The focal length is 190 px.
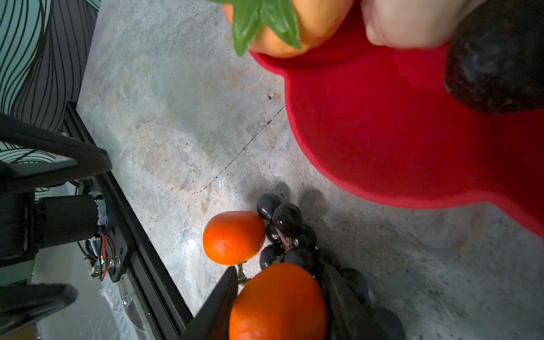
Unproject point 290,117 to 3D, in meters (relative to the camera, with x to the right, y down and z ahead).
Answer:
(0.009, -0.023, 0.090)

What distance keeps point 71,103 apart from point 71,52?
3.92 inches

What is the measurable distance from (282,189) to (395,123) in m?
0.09

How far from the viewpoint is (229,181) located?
180mm

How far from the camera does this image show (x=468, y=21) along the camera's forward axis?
64mm

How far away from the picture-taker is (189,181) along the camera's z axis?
21.2cm

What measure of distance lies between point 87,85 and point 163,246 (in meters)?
0.37

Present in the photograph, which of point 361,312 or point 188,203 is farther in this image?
point 188,203

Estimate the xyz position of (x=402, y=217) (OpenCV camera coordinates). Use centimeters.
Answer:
(7.5, 2.5, 10.7)

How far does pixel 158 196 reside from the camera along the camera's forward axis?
0.24m

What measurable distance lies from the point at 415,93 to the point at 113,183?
392mm

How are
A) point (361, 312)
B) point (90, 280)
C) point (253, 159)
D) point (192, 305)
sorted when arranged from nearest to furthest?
point (361, 312), point (253, 159), point (192, 305), point (90, 280)

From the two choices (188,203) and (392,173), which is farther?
(188,203)

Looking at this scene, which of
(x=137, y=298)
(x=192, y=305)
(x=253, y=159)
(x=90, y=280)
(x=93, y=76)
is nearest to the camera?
(x=253, y=159)

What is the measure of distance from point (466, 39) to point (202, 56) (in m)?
0.21

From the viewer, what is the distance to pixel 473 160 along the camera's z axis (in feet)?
0.21

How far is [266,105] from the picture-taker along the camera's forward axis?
0.522 ft

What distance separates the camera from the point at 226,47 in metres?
0.19

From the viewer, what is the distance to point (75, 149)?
4.33 inches

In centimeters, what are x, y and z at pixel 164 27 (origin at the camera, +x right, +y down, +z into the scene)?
(-13.6, -17.0, 24.7)

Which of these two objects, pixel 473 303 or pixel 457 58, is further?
pixel 473 303

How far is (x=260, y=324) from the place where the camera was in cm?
6.9

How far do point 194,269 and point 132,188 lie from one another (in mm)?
157
